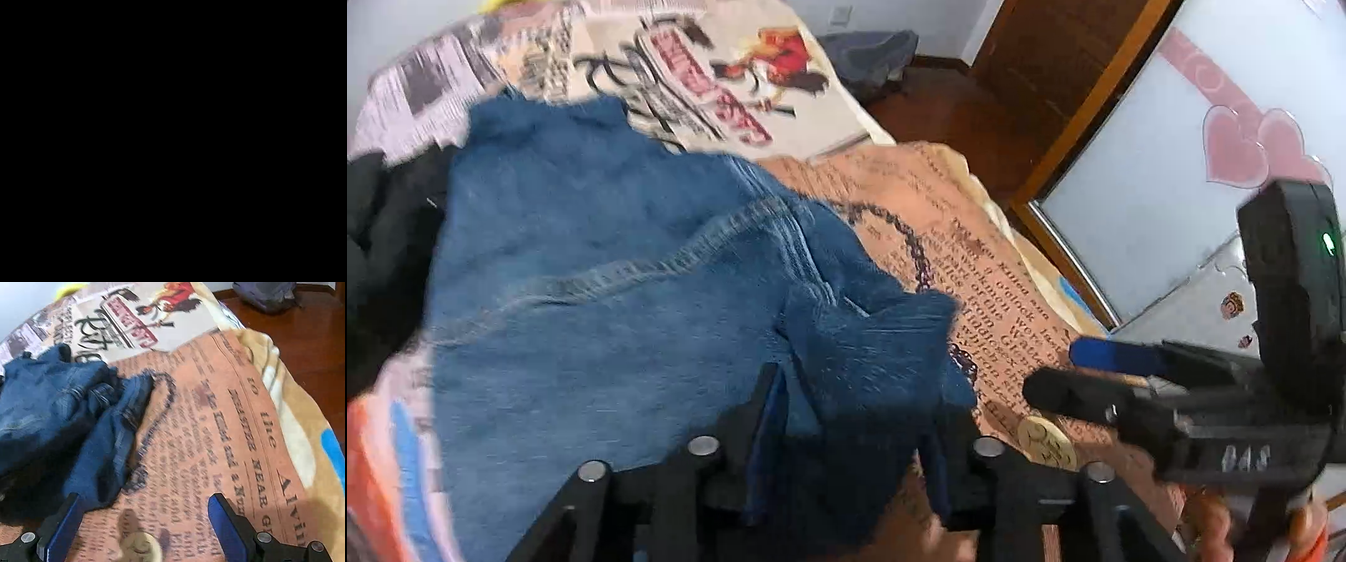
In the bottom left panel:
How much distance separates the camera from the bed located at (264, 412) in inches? Seen from the camera, the bed located at (264, 412) lies at a depth of 7.2 inches.
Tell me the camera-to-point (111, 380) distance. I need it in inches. Point (111, 380) appears at a camera distance of 9.6 inches.
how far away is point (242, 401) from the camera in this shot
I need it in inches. From where the picture was taken, point (242, 401) is about 7.2 inches away.
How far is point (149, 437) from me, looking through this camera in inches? Point (149, 437) has a depth from the camera of 7.5 inches.
